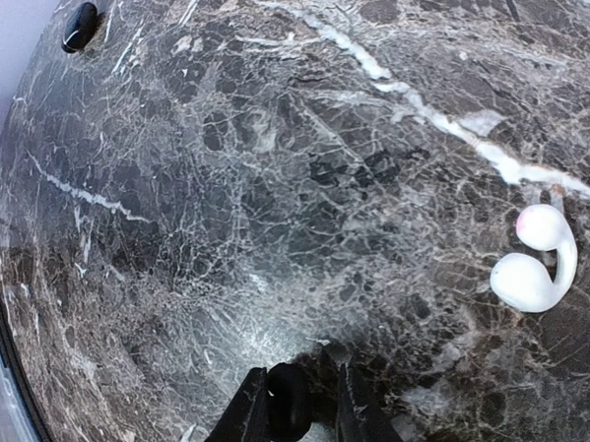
Prompt: I'm the arm. In my wrist camera, how far is the white C-shaped earbud above or below where I'm pointing?
Response: Up 4.4 cm

Prompt: Which side of the fingers is the white C-shaped earbud on, and how far over?
Response: Right 5.2 cm

Prompt: Let me know the depth of the white C-shaped earbud.
Response: Roughly 6.8 cm

